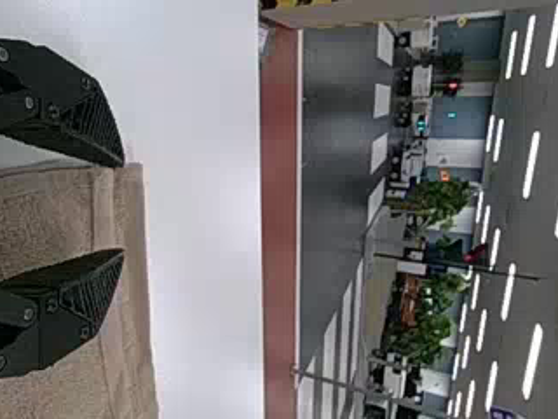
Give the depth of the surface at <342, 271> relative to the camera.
5.176 m.

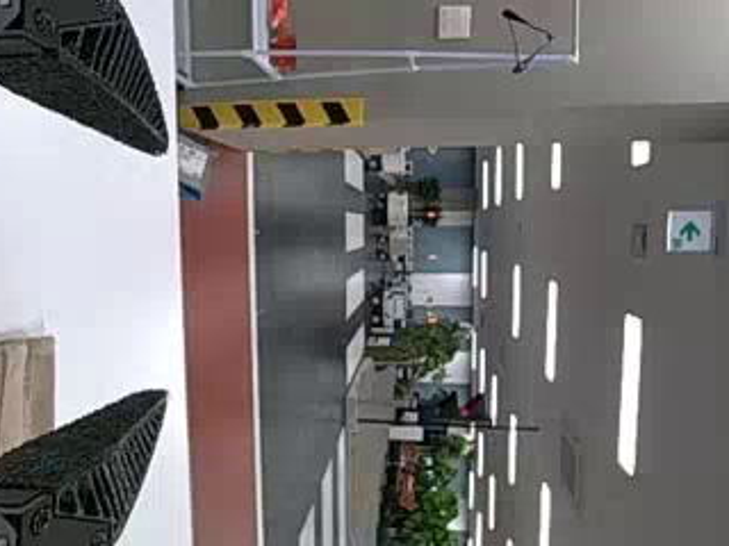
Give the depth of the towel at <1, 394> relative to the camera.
0.283 m.

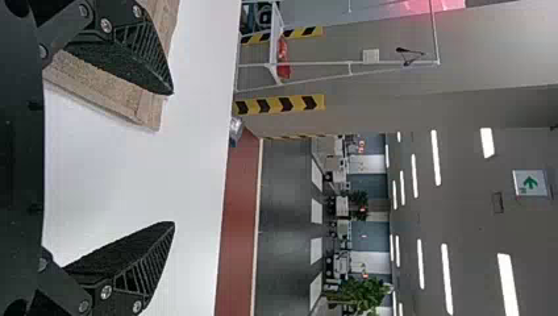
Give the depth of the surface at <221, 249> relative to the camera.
2.307 m.

